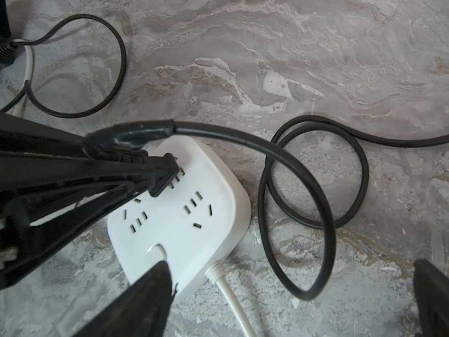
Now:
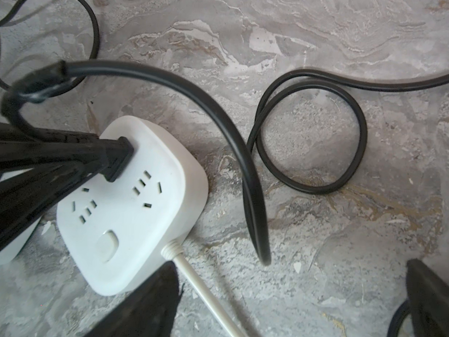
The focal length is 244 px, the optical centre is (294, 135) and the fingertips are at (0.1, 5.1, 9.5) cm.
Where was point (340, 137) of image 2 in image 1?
[341, 183]
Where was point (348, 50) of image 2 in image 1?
[353, 102]
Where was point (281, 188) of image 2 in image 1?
[285, 225]
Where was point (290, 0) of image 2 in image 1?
[303, 49]
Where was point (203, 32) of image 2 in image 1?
[221, 69]
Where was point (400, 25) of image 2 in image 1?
[401, 83]
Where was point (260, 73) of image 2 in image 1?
[272, 114]
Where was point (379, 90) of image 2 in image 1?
[379, 143]
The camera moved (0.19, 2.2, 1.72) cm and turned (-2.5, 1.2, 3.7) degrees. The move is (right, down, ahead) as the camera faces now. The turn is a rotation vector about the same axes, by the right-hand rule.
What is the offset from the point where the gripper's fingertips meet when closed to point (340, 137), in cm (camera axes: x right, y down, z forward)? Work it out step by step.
In image 1: (341, 183)
Lens distortion: small, but non-square pixels can throw off triangulation
Estimated depth ≈ 16.9 cm
Right of the camera = (x - centre x) · depth / focal length = (340 - 294) · 16.9 / 244 = 3.2 cm
Down from the camera = (y - centre y) · depth / focal length = (137 - 135) · 16.9 / 244 = 0.1 cm
Offset = (right, down, depth) - fingertips = (3.2, 0.1, 16.9) - (0.1, 5.1, 9.5) = (3.1, -5.0, 7.4) cm
Between the fingers? no
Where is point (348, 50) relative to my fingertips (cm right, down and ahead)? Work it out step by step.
In image 1: (353, 102)
Lens distortion: small, but non-square pixels can throw off triangulation
Estimated depth ≈ 18.3 cm
Right of the camera ≈ 4.1 cm
Down from the camera ≈ -6.0 cm
Offset = (right, down, depth) - fingertips = (4.1, -6.0, 18.3) - (0.1, 5.1, 9.5) = (4.0, -11.1, 8.8) cm
Between the fingers? no
